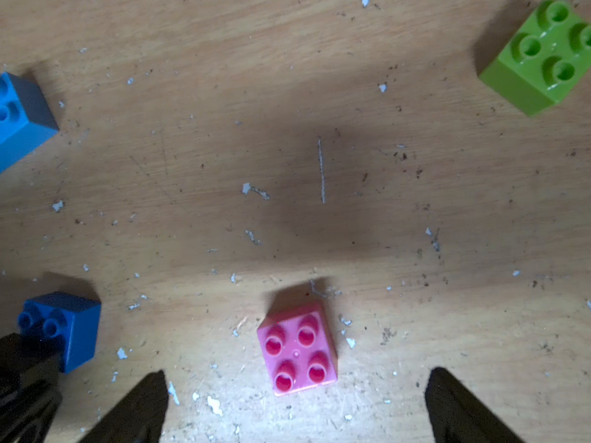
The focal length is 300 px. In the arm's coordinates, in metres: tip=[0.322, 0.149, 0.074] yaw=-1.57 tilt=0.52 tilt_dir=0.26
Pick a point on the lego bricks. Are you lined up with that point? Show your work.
Lego bricks: pixel (297, 349)
Where the gripper would land: (303, 337)
Offset right in the image ≈ -0.003 m
Offset up in the image ≈ -0.006 m
Image right, in the arm's axes = (cos(yaw), sin(yaw)) = (cos(-1.57), sin(-1.57)) = (0.001, -1.000)
Image up, in the arm's axes = (-sin(yaw), cos(yaw)) = (1.000, 0.001)
Move = offset right · image right + offset up · image up = -0.003 · (0.001, -1.000) + (-0.006) · (1.000, 0.001) = (-0.006, 0.003) m
Goal = tip + move = (0.322, 0.149) + (-0.006, 0.003) = (0.316, 0.152) m
Length of the move = √((-0.006)² + 0.003²) = 0.007 m
Lined up (within 0.02 m)? 0.007 < 0.02, so yes
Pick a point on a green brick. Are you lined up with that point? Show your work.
Green brick: pixel (544, 55)
Where the gripper would land: (303, 337)
Offset right in the image ≈ 0.102 m
Offset up in the image ≈ 0.116 m
Image right, in the arm's axes = (cos(yaw), sin(yaw)) = (cos(-1.57), sin(-1.57)) = (0.001, -1.000)
Image up, in the arm's axes = (-sin(yaw), cos(yaw)) = (1.000, 0.001)
Move = offset right · image right + offset up · image up = 0.102 · (0.001, -1.000) + 0.116 · (1.000, 0.001) = (0.116, -0.102) m
Goal = tip + move = (0.322, 0.149) + (0.116, -0.102) = (0.438, 0.047) m
Length of the move = √(0.116² + (-0.102)²) = 0.154 m
Lined up (within 0.02 m)? 0.154 ≥ 0.02, so no
